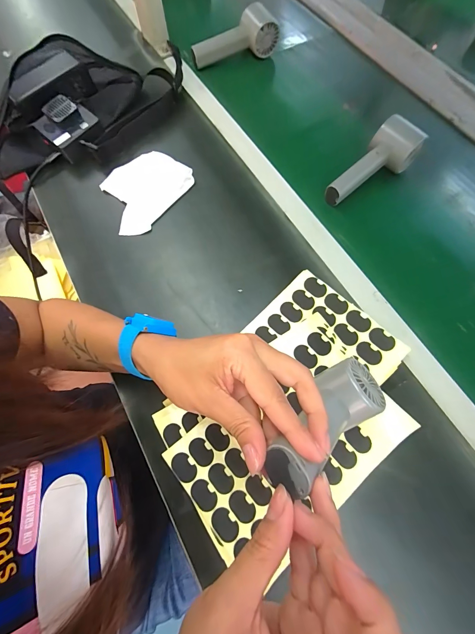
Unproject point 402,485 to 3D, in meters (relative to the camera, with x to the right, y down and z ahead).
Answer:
(0.168, 0.172, 0.294)

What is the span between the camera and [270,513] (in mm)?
153

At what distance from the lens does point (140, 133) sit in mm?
468

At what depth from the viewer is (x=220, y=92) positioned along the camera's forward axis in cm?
53.0

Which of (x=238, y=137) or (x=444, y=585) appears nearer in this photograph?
(x=444, y=585)

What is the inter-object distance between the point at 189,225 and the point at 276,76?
35.7cm

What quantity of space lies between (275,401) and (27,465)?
0.553 feet

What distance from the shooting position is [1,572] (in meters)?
0.165

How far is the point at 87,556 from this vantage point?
0.203m

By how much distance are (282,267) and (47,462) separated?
0.313 metres

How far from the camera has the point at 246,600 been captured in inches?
5.28

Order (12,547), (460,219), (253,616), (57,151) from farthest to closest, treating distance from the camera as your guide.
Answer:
(57,151) > (460,219) > (12,547) > (253,616)

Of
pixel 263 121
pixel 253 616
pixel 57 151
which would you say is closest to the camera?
pixel 253 616

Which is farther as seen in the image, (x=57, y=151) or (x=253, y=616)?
(x=57, y=151)

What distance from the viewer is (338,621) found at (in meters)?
0.124

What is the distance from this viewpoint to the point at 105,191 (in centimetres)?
44.4

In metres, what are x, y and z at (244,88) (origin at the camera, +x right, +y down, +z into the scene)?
(0.012, -0.421, 0.529)

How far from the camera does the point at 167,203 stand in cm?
43.1

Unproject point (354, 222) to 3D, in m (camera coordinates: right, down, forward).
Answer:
(0.174, -0.140, 0.427)

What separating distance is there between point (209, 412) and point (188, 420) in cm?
14.1

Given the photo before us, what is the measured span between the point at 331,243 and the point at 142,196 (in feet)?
0.939

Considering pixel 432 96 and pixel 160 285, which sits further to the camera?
pixel 432 96

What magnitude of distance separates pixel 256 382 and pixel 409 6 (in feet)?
3.208
